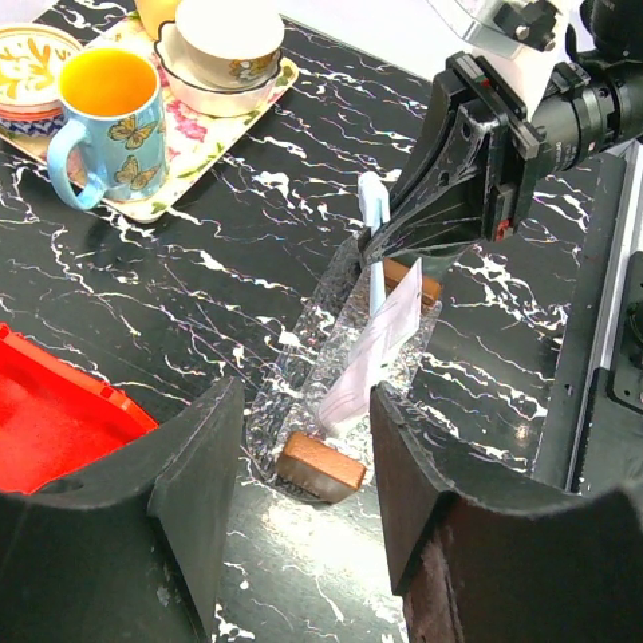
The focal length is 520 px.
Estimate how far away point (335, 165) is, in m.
0.595
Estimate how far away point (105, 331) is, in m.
0.466
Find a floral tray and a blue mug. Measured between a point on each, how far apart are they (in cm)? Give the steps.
Floral tray: pixel (200, 139), depth ≈ 57.3 cm
Blue mug: pixel (111, 99), depth ≈ 47.9 cm
Gap in the image plane ≈ 6.2 cm
Depth gap = 57.3 − 47.9 = 9.4 cm
Straight-line distance = √(gap in the image plane² + depth gap²) = √(6.2² + 9.4²) = 11.3 cm
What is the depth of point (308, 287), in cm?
52.0
